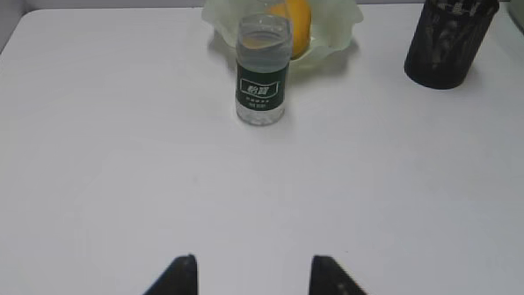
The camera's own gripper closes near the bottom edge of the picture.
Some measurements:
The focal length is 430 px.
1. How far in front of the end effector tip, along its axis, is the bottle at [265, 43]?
In the gripper's forward direction, the gap from the tips to the bottle at [265, 43] measures 34.6 centimetres.
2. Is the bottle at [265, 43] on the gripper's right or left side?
For alignment with the bottle at [265, 43], the direction of travel is right.
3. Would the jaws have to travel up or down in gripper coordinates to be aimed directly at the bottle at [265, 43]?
To aim directly at the bottle at [265, 43], the end effector must shift, in its own frame, up.
